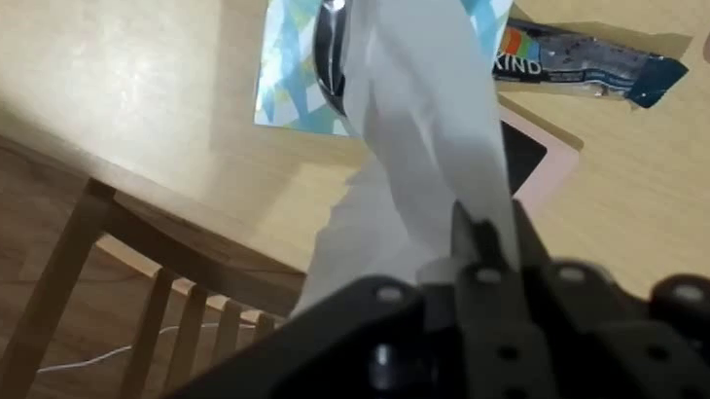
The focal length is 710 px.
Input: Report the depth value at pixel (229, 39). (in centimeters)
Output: 46.6 centimeters.
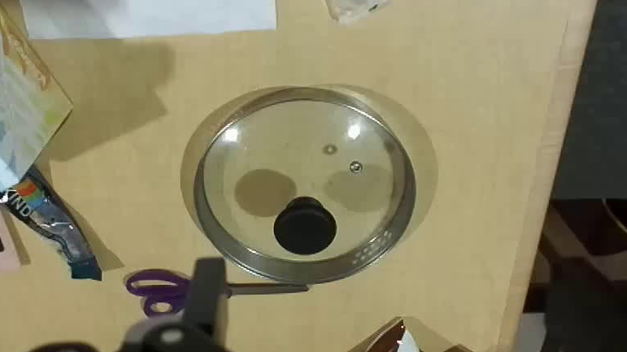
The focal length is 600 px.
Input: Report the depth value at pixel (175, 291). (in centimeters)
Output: 64.4 centimeters.
